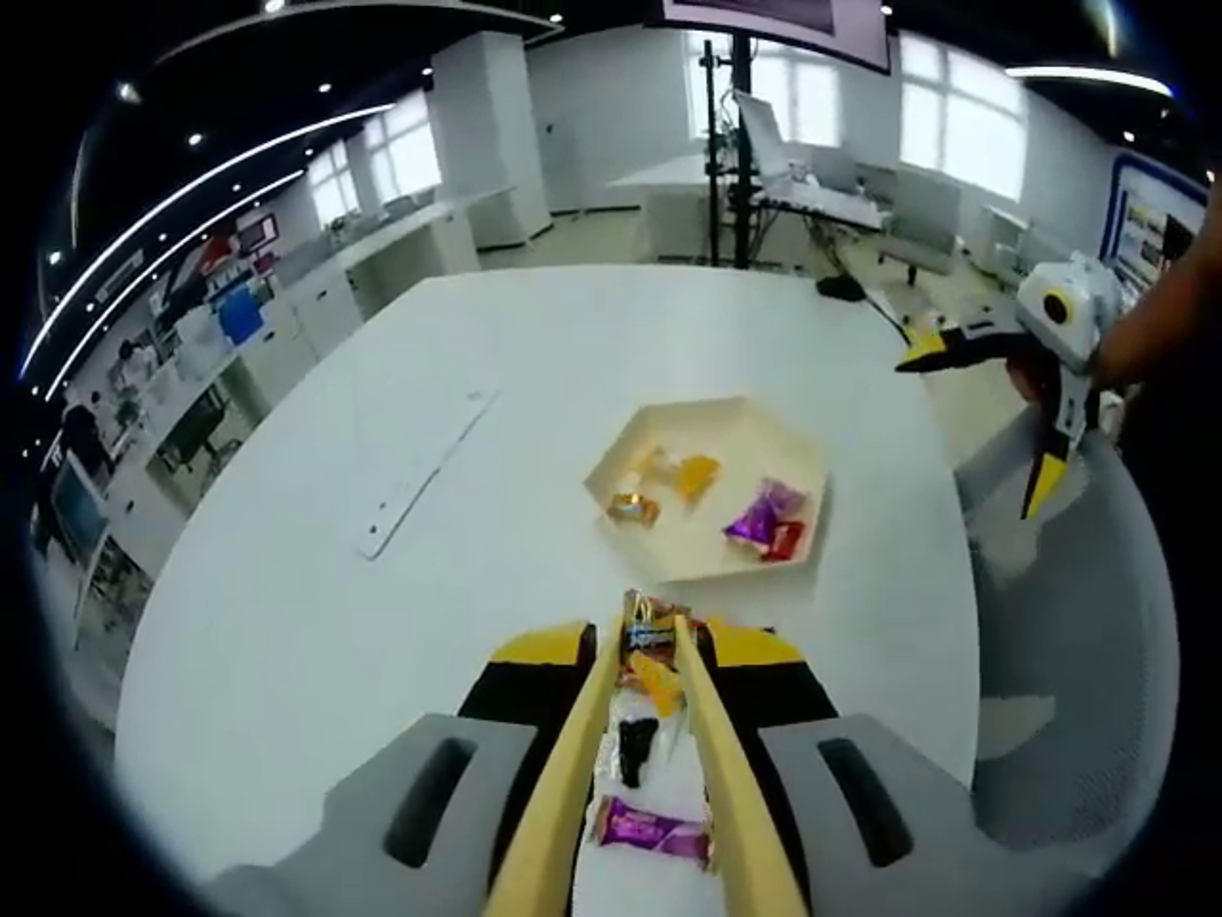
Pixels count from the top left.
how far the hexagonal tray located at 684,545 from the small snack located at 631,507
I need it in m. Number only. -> 0.057
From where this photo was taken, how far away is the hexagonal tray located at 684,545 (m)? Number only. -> 0.331
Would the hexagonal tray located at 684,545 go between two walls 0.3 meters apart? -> Yes.
